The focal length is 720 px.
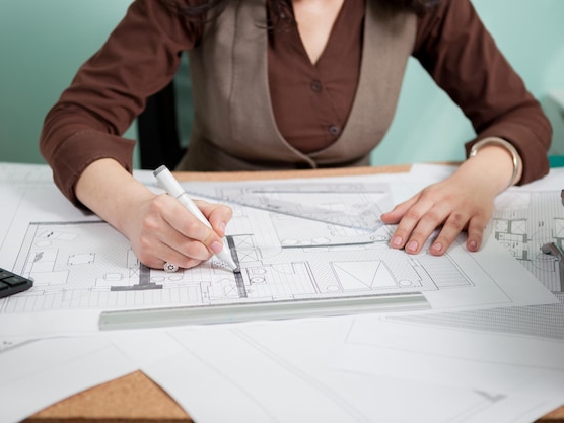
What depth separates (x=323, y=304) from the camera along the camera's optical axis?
0.71m

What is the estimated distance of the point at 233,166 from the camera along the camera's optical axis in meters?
1.25

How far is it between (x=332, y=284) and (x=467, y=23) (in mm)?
649

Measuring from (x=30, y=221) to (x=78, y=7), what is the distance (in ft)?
3.06

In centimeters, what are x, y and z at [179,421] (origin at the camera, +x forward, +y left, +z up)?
(56, 8, -16)

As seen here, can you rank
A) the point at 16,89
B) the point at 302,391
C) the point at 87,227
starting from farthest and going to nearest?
the point at 16,89 → the point at 87,227 → the point at 302,391

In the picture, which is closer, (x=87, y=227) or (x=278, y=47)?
(x=87, y=227)

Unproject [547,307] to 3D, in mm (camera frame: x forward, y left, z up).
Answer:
(715, -263, -96)

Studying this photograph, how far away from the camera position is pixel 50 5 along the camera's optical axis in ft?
5.48

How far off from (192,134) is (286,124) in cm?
25

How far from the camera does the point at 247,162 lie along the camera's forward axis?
1.24 m

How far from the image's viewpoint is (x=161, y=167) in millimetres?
791

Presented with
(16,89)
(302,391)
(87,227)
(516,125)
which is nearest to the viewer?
(302,391)

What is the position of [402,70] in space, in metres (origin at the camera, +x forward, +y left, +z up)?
(1.24, -0.21, 0.24)

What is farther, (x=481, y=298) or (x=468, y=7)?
(x=468, y=7)

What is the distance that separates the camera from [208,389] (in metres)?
0.58

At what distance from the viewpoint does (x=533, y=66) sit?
6.28 ft

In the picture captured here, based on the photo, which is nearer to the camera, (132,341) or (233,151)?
(132,341)

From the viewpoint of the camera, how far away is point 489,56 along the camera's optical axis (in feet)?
3.91

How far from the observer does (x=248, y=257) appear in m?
0.81

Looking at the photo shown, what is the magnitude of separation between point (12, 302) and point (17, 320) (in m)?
0.04

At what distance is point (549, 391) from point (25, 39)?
149 cm

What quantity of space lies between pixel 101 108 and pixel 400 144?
1136mm
